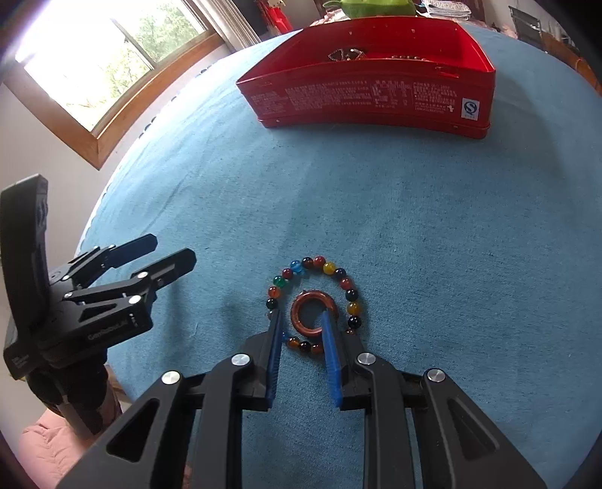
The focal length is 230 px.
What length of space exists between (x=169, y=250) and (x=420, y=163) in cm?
25.4

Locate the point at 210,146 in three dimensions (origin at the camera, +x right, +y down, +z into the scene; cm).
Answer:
(-12.3, -14.8, 27.3)

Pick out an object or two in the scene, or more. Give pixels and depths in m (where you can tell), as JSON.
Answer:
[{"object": "red tin box", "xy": [369, 93], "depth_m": 0.152}, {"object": "bead bracelet", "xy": [314, 300]}, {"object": "blue cloth", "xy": [432, 225], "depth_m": 0.132}]

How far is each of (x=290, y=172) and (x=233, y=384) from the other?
0.568 ft

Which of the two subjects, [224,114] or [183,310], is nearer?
[183,310]

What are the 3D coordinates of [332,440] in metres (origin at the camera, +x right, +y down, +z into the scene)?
(0.019, 0.111, 0.106)

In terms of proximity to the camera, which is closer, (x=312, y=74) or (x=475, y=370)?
(x=475, y=370)

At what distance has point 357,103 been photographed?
167mm

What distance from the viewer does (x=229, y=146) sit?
0.25 meters

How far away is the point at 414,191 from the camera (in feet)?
0.47

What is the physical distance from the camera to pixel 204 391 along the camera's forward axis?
0.07 metres

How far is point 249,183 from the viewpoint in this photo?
20.9 centimetres

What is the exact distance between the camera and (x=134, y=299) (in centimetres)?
9.6

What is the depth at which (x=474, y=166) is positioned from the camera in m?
0.13

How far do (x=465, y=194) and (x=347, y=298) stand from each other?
11.2 cm

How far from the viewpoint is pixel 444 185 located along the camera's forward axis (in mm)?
138

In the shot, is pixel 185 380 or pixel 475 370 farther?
pixel 475 370

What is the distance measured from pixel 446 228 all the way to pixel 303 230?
100 millimetres
